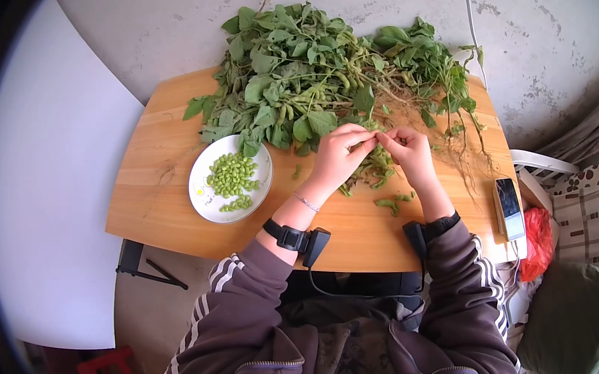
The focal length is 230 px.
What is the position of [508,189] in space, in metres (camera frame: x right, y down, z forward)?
(0.477, 0.001, 0.351)

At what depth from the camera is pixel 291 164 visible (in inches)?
18.96

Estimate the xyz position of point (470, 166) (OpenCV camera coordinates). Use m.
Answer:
(0.392, -0.051, 0.410)

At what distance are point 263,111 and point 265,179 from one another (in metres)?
0.150

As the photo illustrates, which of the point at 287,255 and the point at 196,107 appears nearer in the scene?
the point at 287,255

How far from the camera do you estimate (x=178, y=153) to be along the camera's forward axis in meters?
0.528

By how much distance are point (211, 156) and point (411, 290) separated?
58.9 centimetres

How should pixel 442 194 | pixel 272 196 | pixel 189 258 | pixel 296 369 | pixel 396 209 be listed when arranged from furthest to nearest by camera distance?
pixel 189 258, pixel 272 196, pixel 396 209, pixel 442 194, pixel 296 369

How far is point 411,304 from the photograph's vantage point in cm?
47.3

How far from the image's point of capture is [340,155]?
0.349 metres

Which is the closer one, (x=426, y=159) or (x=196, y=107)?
(x=426, y=159)

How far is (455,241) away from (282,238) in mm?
289

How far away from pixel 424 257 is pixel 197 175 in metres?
0.504

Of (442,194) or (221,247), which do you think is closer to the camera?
(442,194)

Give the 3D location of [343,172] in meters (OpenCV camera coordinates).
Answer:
(0.069, -0.023, 0.353)

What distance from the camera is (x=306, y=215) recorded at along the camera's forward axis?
364 millimetres

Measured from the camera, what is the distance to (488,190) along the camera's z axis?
384mm

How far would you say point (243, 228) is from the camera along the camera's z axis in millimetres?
445

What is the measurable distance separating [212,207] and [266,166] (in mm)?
146

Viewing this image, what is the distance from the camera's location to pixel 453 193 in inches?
15.96

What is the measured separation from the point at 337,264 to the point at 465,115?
19.76 inches

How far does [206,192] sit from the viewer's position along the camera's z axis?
0.478 metres

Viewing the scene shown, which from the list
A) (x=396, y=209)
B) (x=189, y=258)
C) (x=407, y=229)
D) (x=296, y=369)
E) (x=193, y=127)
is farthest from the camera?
(x=189, y=258)
